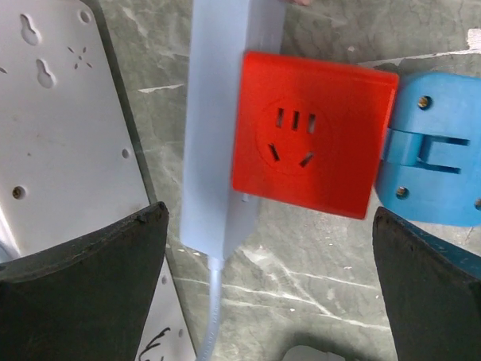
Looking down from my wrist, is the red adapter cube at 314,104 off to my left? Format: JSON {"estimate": false}
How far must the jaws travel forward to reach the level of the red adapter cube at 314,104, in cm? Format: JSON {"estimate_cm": 2.0}
